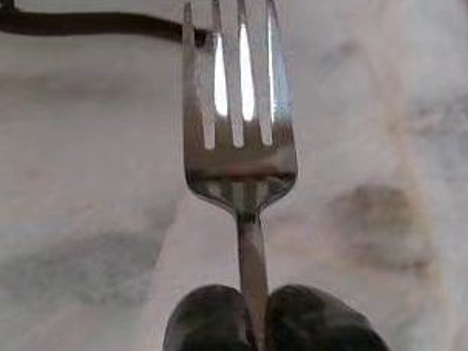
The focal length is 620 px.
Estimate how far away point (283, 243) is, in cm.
65.0
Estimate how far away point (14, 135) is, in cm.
67.9
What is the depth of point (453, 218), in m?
0.655
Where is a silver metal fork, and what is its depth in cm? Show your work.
Pixel: (240, 169)
Edges: (190, 189), (296, 177)
Size in pixels = sqrt((296 - 190)**2 + (189 - 177)**2) = 107 px
Actual size ~ 2.1 cm
Distance = focal length * actual size / size in pixels = 620 * 2.1 / 107 = 12.2 cm
